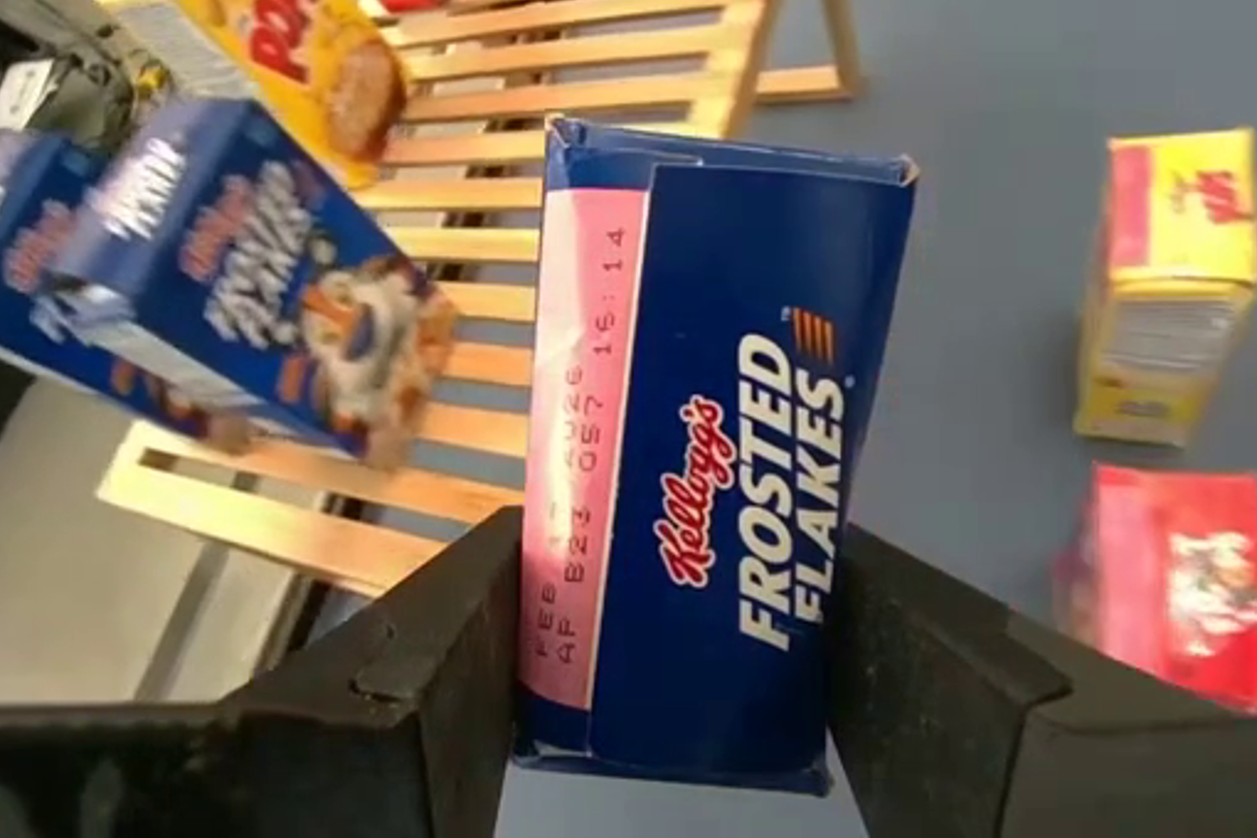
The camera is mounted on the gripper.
open gripper how much for the blue cereal box @ (723,245)? Use a full sentence.
The width of the blue cereal box @ (723,245) is 3.4 cm.
Estimate the physical length of the blue cereal box @ (723,245) from the picture. Use a full sentence.
End to end, the blue cereal box @ (723,245) spans about 6.7 cm.
Tell me how far into the scene the blue cereal box @ (723,245) sits, measured from the camera. Use a full sentence.
From the look of it, the blue cereal box @ (723,245) is 8.1 cm from the camera.
